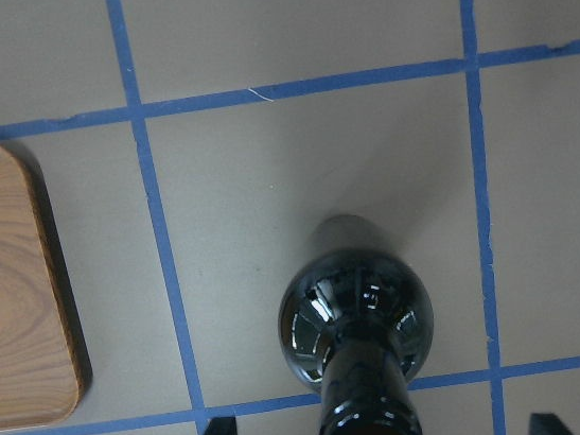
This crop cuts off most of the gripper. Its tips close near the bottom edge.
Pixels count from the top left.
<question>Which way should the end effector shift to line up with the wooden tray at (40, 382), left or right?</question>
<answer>left</answer>
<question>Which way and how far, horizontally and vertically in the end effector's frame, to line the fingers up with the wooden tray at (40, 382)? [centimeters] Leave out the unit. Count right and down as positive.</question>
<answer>(-25.5, 7.2)</answer>
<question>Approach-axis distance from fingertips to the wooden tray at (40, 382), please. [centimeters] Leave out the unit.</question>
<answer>22.2</answer>
